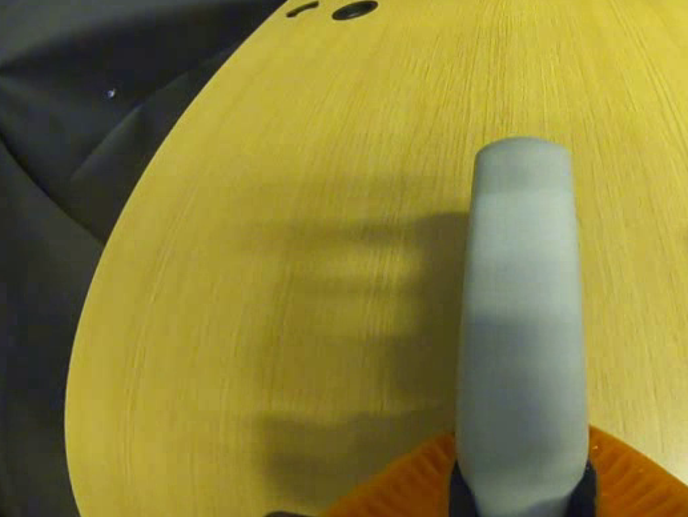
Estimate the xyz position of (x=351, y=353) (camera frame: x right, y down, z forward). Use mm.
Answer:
(2, 51, 203)

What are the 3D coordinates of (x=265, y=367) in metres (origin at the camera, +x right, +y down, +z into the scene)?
(-0.045, 0.063, 0.218)

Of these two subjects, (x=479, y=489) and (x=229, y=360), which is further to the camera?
(x=229, y=360)

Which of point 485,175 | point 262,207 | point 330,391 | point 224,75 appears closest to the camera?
point 485,175

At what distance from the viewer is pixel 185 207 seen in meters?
0.318

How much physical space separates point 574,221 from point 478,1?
1.235 ft

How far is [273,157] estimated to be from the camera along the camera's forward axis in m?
0.306

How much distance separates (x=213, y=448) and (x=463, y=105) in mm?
286

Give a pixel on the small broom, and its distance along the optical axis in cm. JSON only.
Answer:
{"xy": [519, 311], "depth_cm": 11.3}

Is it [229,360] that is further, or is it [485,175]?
[229,360]

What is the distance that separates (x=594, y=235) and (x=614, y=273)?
2.7 centimetres

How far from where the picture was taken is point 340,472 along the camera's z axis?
176mm

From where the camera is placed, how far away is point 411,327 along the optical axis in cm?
19.9

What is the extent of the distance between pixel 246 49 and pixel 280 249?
35.0 cm

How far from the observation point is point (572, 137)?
22.2 cm

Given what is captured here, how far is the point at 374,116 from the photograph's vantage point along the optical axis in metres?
0.291

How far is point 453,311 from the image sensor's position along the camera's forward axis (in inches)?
7.75

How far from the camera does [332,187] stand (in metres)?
0.266
